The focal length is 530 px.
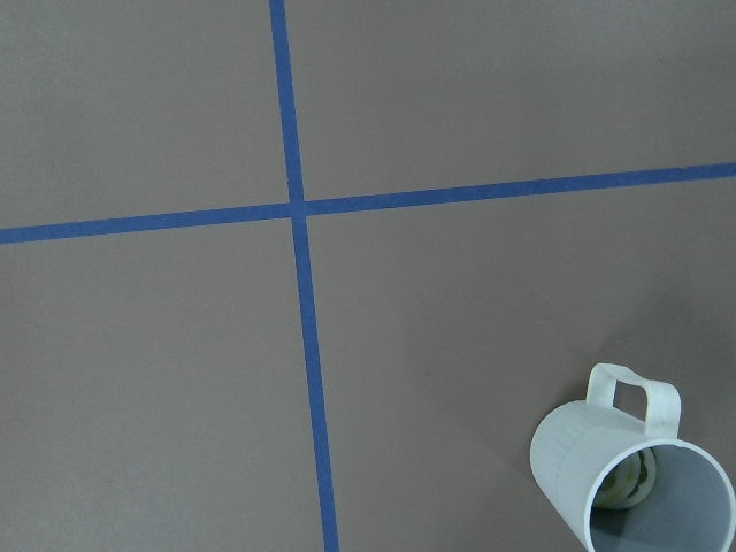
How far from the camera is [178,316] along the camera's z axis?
35.7cm

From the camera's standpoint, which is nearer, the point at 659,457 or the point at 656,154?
the point at 659,457

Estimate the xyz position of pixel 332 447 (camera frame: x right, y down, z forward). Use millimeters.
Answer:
(-24, 115, 363)

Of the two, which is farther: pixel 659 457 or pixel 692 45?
pixel 692 45

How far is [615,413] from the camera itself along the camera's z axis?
331 millimetres

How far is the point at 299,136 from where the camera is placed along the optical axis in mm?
358

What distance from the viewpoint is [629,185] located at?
0.369 m

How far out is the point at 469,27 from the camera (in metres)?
0.362

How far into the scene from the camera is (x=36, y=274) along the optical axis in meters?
0.352

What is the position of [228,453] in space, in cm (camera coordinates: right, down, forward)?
(-9.4, 11.7, 36.0)

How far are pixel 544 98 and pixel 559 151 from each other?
0.037 meters

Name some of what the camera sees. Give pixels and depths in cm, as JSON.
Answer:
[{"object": "lemon", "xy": [625, 481], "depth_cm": 34.1}]

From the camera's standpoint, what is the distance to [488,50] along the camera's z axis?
363 mm

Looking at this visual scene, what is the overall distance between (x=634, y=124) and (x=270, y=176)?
251mm

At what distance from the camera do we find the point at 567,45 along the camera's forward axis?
1.197 feet

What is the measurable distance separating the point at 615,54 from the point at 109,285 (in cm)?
37.6

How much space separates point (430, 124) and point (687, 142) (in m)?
0.179
